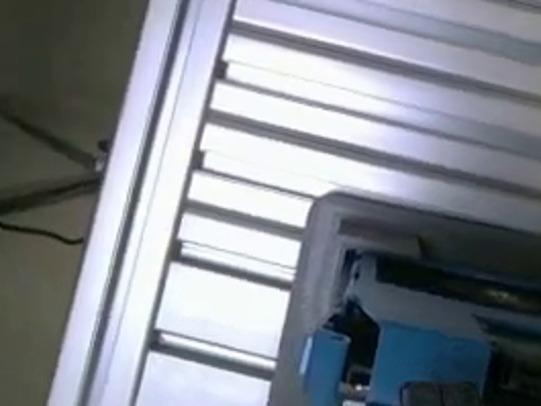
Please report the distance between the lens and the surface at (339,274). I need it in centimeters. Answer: Approximately 30.9 centimeters.
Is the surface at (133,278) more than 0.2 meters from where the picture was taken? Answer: Yes.
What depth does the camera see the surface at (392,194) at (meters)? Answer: Approximately 0.342 meters.
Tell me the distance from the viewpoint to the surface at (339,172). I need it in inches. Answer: Approximately 13.6 inches.
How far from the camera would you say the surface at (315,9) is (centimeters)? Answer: Approximately 34.3 centimeters.
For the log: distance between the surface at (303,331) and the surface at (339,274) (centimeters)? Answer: Approximately 4.6 centimeters.
